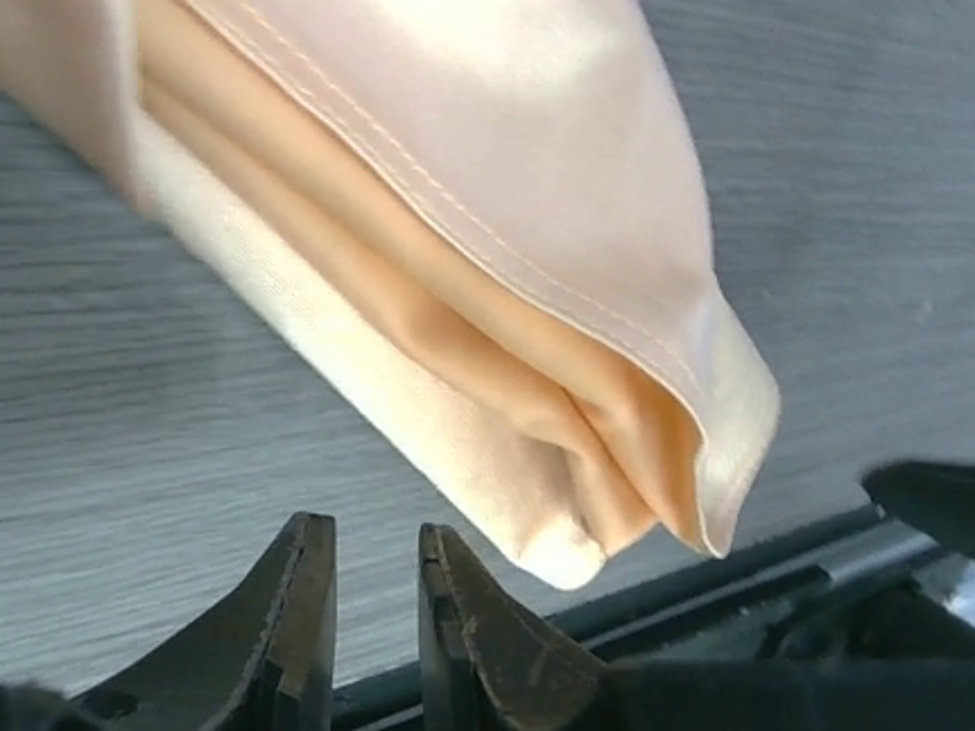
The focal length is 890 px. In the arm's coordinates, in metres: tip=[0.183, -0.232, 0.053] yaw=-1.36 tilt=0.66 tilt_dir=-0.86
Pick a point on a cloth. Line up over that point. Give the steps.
Cloth: at (292, 73)
Going straight down, the gripper lands at: (254, 421)
Error right in the picture ≈ -0.004 m
Error up in the picture ≈ 0.072 m
Picture right, in the arm's axes = (cos(yaw), sin(yaw)) = (cos(-1.36), sin(-1.36)) = (0.209, -0.978)
Picture up, in the arm's axes = (-sin(yaw), cos(yaw)) = (0.978, 0.209)
Move = error right · picture right + error up · picture up = -0.004 · (0.209, -0.978) + 0.072 · (0.978, 0.209) = (0.070, 0.019) m
Target = tip + move = (0.183, -0.232) + (0.070, 0.019) = (0.253, -0.213) m
Distance to move = √(0.070² + 0.019²) = 0.073 m
Lined up before moving (within 0.02 m)? 0.073 ≥ 0.02, so no
